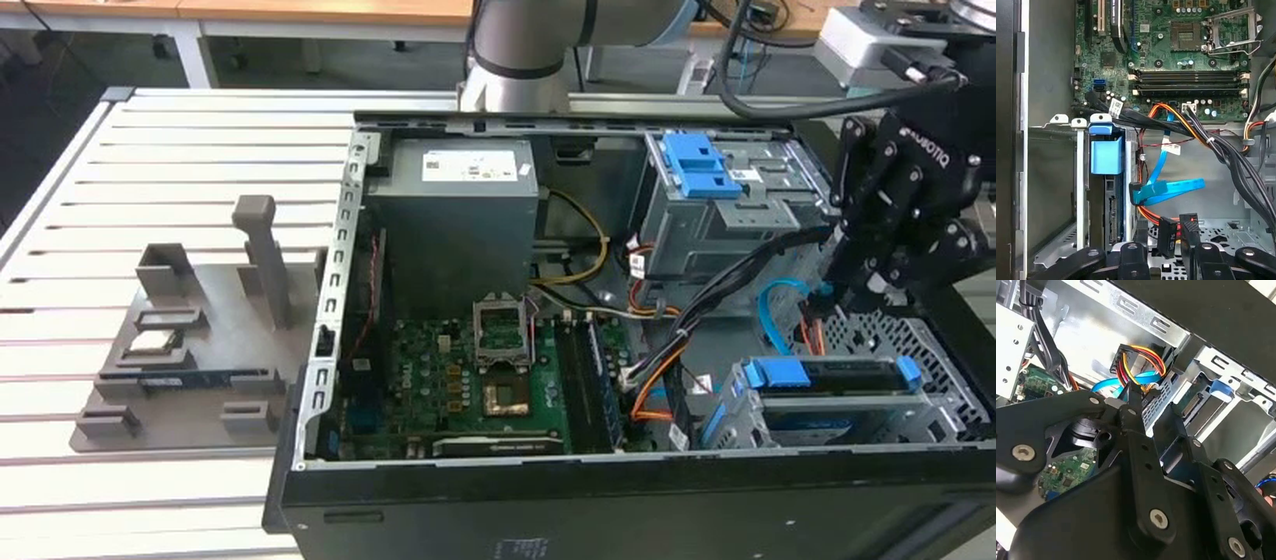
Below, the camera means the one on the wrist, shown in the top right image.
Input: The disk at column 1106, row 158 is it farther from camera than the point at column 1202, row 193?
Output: No.
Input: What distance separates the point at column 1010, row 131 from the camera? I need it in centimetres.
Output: The z-distance from the camera to the point at column 1010, row 131 is 17.7 centimetres.
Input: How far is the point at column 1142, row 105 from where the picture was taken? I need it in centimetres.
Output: The distance from the camera to the point at column 1142, row 105 is 32.4 centimetres.
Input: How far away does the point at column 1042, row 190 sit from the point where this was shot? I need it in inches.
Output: The camera is separated from the point at column 1042, row 190 by 9.8 inches.
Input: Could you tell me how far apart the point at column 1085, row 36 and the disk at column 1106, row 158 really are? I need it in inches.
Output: Measured in 3D, the distance from the point at column 1085, row 36 to the disk at column 1106, row 158 is 8.8 inches.
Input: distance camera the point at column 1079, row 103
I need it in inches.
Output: The distance from the camera to the point at column 1079, row 103 is 13.0 inches.
